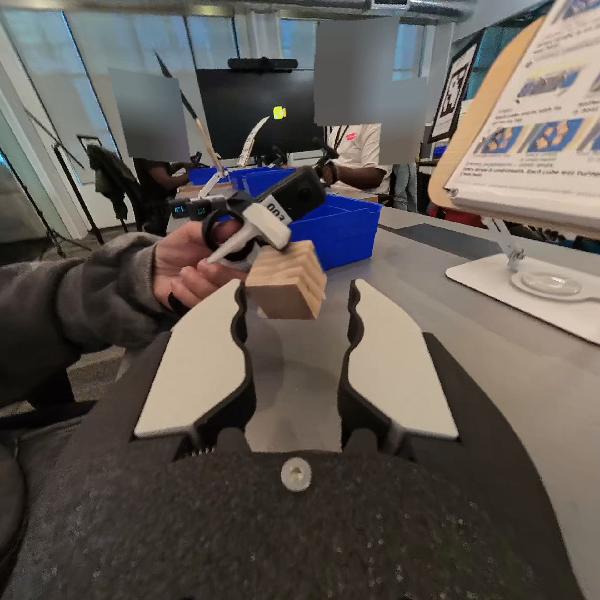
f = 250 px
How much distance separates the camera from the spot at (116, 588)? 3.7 cm.
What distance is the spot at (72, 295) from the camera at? 28.5 cm.
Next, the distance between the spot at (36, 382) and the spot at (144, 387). 38.7 cm.
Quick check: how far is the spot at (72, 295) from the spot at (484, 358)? 45.5 cm.
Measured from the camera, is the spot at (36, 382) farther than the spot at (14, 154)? Nope.
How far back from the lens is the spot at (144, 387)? 7.0 cm.
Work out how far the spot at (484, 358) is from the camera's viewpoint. 26.2 cm.
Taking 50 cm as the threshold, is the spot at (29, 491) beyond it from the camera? Nope.
